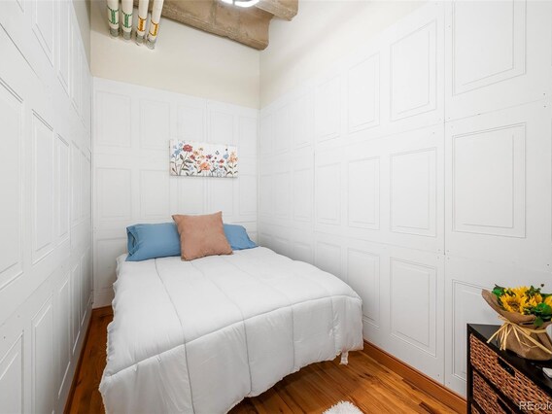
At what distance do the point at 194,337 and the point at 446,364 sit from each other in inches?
58.3

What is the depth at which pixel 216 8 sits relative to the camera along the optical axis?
2.93m

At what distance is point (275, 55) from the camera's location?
318cm

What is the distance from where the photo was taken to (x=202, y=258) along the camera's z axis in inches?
93.3

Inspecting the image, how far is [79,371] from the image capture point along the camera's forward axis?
1.69 metres

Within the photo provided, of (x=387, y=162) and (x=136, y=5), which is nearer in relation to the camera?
(x=387, y=162)

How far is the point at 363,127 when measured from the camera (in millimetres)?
2005

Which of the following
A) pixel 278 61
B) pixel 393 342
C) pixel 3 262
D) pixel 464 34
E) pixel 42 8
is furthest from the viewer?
pixel 278 61

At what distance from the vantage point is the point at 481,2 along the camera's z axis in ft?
4.44

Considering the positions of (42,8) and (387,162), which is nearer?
(42,8)

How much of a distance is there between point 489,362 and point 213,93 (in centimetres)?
348

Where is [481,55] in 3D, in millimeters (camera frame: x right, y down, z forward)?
(1097, -808, 1357)

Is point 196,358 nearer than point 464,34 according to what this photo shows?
Yes

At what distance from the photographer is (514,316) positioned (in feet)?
3.24

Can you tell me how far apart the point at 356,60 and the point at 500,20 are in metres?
0.94

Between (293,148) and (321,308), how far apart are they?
71.1 inches

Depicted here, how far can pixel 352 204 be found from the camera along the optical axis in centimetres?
212

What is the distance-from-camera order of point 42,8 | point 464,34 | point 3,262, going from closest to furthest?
point 3,262 → point 42,8 → point 464,34

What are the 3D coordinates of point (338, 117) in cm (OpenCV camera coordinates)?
(56, -80, 223)

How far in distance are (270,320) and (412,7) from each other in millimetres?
2182

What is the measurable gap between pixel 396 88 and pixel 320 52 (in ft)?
3.40

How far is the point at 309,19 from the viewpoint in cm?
258

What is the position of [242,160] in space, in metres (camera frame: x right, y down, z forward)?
(-0.46, -0.63, 3.42)
